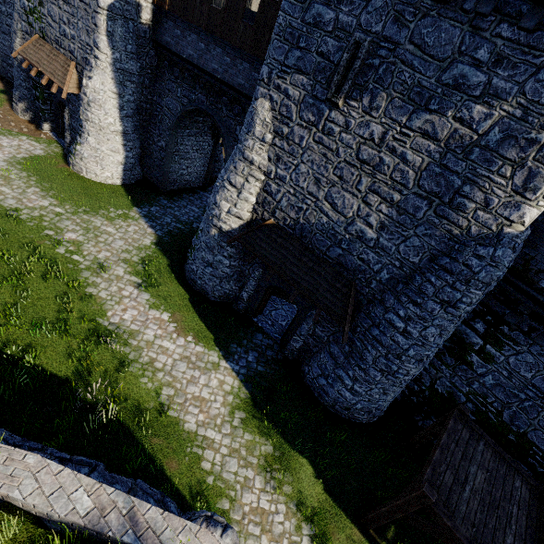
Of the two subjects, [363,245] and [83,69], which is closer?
[363,245]

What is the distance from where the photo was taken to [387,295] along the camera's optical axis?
409 inches

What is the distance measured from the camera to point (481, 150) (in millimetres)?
7655

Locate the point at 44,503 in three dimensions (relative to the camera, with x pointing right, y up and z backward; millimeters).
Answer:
(-3154, -3213, -4252)

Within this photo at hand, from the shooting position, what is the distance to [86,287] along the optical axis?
1283cm

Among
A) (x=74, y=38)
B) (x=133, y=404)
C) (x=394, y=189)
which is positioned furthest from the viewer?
(x=74, y=38)

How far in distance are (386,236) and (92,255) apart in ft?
43.4

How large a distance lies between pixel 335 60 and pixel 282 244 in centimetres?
638

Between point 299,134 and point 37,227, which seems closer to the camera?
point 299,134

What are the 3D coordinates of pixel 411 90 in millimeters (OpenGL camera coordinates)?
(3919, 5117, -8084)

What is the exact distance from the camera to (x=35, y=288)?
12.0 meters

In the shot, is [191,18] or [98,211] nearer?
[191,18]

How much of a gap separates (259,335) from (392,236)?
779 centimetres

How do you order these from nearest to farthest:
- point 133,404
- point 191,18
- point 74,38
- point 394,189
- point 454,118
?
point 454,118 → point 394,189 → point 133,404 → point 191,18 → point 74,38

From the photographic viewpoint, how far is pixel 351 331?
11.5 meters

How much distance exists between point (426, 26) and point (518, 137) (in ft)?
12.2

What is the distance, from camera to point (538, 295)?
29.5 ft

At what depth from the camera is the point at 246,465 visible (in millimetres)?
9983

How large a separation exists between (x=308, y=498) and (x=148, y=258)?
40.9ft

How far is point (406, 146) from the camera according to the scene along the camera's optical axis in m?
8.60

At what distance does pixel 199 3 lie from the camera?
13.7 metres

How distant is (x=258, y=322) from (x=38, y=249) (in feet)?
34.6

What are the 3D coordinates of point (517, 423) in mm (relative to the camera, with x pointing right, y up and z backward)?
(8792, -5391, -10634)
